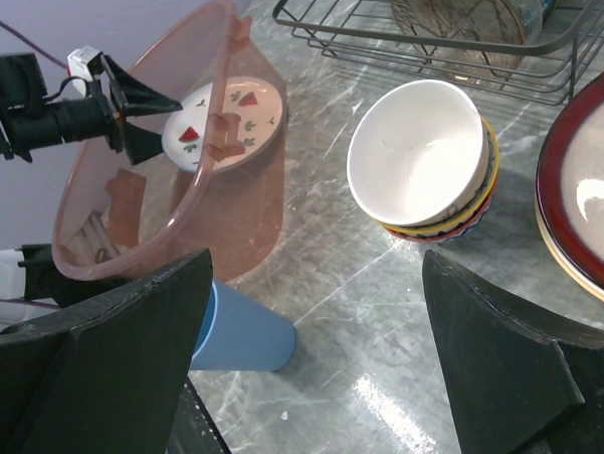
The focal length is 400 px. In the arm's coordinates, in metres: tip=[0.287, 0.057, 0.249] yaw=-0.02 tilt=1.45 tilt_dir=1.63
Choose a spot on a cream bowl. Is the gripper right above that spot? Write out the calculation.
Cream bowl: at (418, 157)
Where the gripper would land: (485, 362)
Error right in the picture ≈ -0.008 m
Error up in the picture ≈ 0.165 m
Picture right, in the arm's axes = (cos(yaw), sin(yaw)) = (cos(-0.02), sin(-0.02)) = (1.000, -0.020)
Picture up, in the arm's axes = (-sin(yaw), cos(yaw)) = (0.020, 1.000)
Move = error right × picture right + error up × picture up = -0.008 × (1.000, -0.020) + 0.165 × (0.020, 1.000) = (-0.005, 0.165) m
Goal = tip + move = (0.287, 0.057) + (-0.005, 0.165) = (0.282, 0.222) m
Distance to move = √((-0.005)² + 0.165²) = 0.165 m
Lined up (within 0.02 m)? 0.165 ≥ 0.02, so no
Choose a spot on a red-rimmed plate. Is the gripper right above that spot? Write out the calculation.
Red-rimmed plate: at (590, 162)
Where the gripper would land: (485, 362)
Error right in the picture ≈ 0.116 m
Error up in the picture ≈ 0.133 m
Picture right, in the arm's axes = (cos(yaw), sin(yaw)) = (cos(-0.02), sin(-0.02)) = (1.000, -0.020)
Picture up, in the arm's axes = (-sin(yaw), cos(yaw)) = (0.020, 1.000)
Move = error right × picture right + error up × picture up = 0.116 × (1.000, -0.020) + 0.133 × (0.020, 1.000) = (0.119, 0.131) m
Goal = tip + move = (0.287, 0.057) + (0.119, 0.131) = (0.406, 0.188) m
Distance to move = √(0.119² + 0.131²) = 0.177 m
Lined up (within 0.02 m)? 0.177 ≥ 0.02, so no
